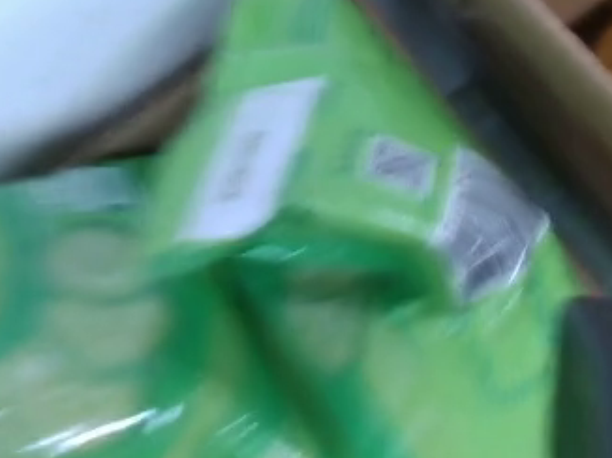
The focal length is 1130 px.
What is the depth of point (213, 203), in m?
0.258
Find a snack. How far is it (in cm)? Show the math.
Position in the image: (318, 128)
Edges: (204, 96), (529, 247)
Apparent size = √((529 - 204)² + (247 - 96)²) = 358 px
Real size ≈ 8.8 cm
Depth = focal length · real size / apparent size = 1130 · 8.8 / 358 = 27.8 cm
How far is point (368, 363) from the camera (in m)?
0.248
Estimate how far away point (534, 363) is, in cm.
23.6
